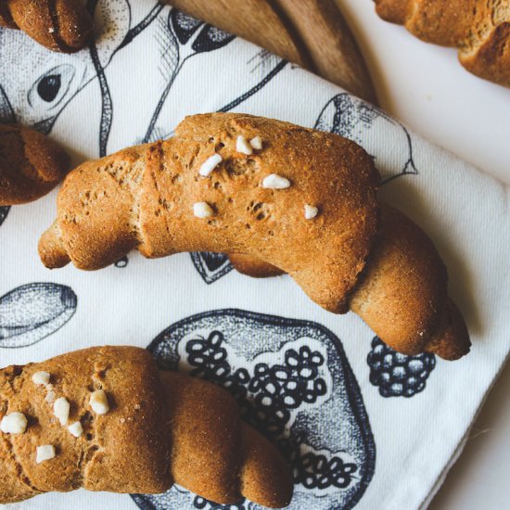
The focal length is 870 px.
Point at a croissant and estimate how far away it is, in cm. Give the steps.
Location: (261, 221)
Edges: (76, 169), (443, 273)
Size in pixels = sqrt((443 - 76)^2 + (273 - 169)^2) = 381 px
Real size ≈ 12.8 cm
Distance from the camera = focal length * real size / size in pixels = 870 * 12.8 / 381 = 29.2 cm
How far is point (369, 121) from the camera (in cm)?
32.5
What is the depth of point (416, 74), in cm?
34.0
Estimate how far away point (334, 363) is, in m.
0.331
